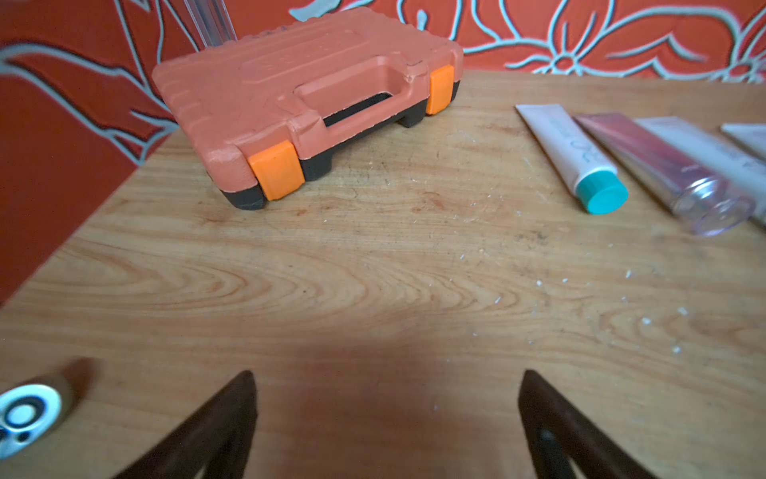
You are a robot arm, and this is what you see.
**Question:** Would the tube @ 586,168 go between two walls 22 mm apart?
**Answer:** No.

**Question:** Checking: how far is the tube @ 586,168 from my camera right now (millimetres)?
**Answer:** Looks like 217 mm.

